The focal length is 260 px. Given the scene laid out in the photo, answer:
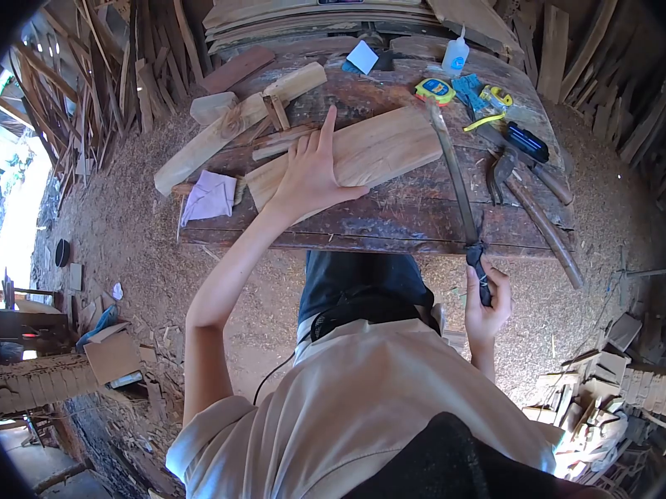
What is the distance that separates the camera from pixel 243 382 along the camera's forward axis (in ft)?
3.889

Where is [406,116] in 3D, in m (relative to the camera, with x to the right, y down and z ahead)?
(0.120, -0.223, 0.371)

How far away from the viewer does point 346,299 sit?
1.652 ft

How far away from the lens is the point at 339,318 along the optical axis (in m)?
0.498

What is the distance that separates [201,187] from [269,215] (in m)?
0.169

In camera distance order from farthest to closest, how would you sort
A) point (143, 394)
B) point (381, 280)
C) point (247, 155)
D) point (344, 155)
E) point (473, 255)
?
point (143, 394) → point (381, 280) → point (247, 155) → point (344, 155) → point (473, 255)

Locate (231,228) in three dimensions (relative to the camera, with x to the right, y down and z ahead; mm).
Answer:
(-169, -34, 401)

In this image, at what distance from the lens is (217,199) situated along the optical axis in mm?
388

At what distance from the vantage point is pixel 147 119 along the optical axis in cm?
142.5

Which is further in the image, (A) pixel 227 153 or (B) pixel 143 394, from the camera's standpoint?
(B) pixel 143 394

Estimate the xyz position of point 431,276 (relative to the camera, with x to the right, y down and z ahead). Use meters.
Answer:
(0.496, 0.138, 1.217)

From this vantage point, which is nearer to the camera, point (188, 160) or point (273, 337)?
point (188, 160)

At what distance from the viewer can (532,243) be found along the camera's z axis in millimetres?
363

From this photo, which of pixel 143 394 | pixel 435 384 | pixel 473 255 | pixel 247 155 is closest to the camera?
pixel 435 384

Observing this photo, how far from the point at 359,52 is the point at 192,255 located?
1.302 meters

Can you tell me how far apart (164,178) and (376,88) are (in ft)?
1.468

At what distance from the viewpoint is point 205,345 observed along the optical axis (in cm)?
29.3

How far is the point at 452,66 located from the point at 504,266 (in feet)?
3.815

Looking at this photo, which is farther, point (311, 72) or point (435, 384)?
point (311, 72)

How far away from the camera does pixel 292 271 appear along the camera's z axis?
1.298 m

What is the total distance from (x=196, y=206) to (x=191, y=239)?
62 millimetres

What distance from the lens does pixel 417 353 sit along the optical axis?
1.003 ft

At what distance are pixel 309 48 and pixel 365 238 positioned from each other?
1.619 feet
